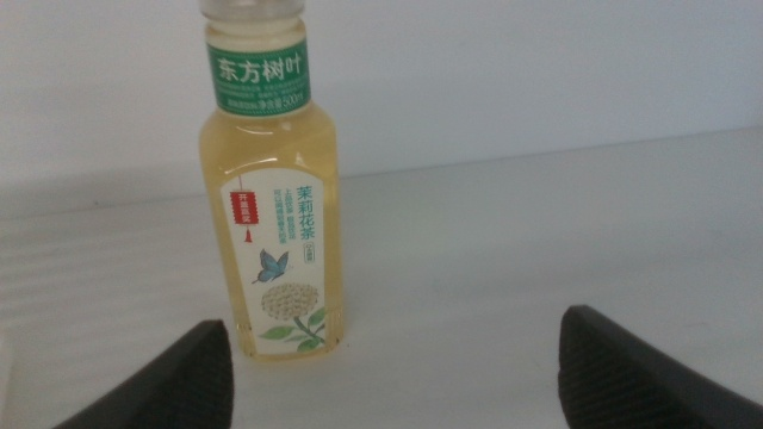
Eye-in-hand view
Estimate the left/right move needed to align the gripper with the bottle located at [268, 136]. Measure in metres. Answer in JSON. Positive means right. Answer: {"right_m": -0.050}
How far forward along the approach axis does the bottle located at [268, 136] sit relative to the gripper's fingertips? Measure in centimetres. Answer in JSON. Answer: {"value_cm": 11.8}
